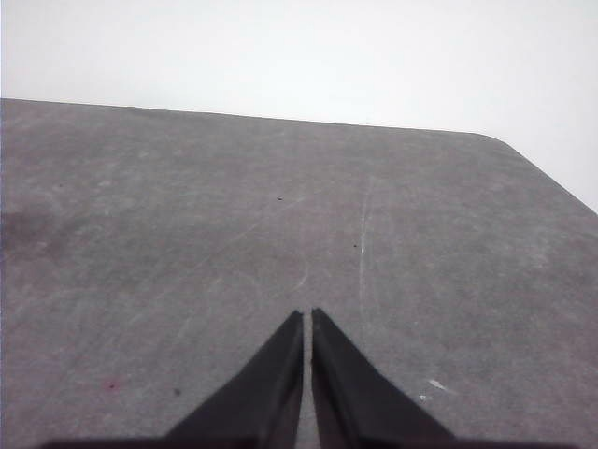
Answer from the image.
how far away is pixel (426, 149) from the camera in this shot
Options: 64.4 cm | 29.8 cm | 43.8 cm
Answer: 64.4 cm
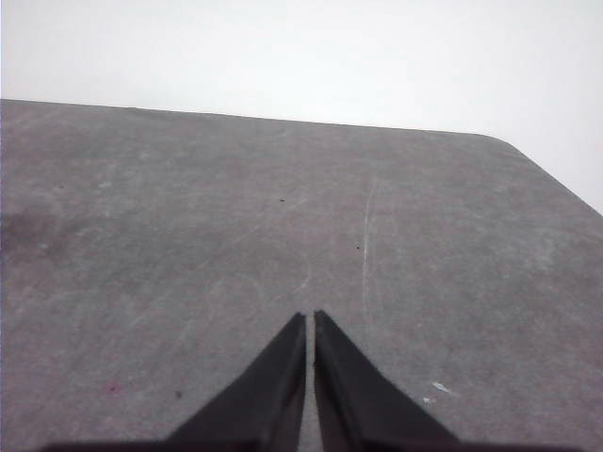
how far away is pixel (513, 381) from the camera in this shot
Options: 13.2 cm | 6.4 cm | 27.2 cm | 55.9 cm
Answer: 27.2 cm
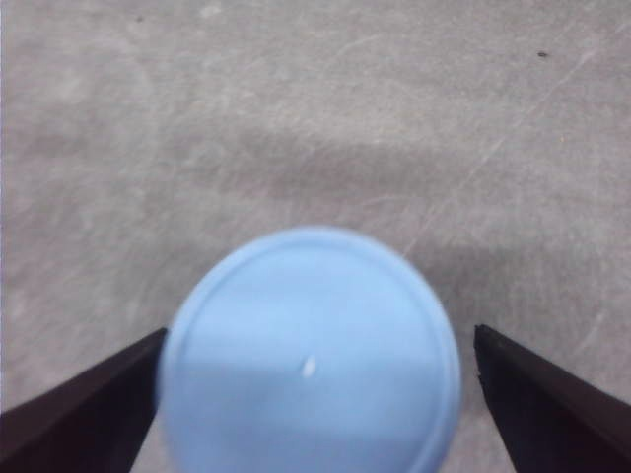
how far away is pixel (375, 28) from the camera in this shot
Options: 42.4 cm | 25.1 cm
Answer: 25.1 cm
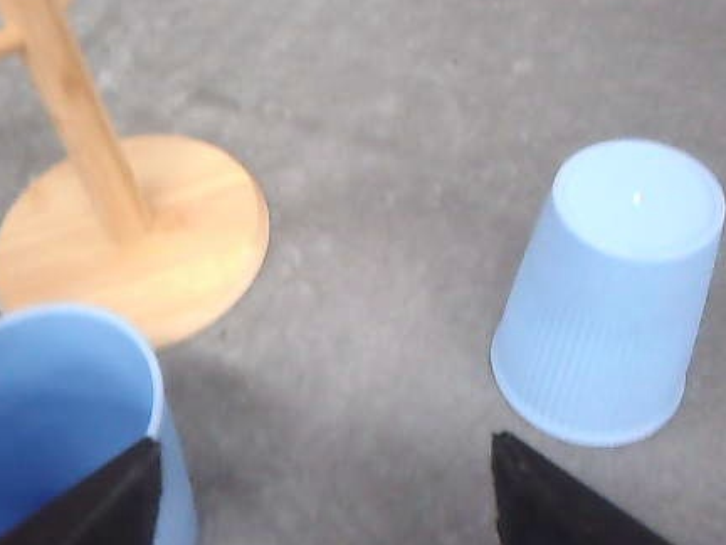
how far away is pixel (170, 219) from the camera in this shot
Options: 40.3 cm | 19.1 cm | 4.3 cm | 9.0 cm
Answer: 40.3 cm
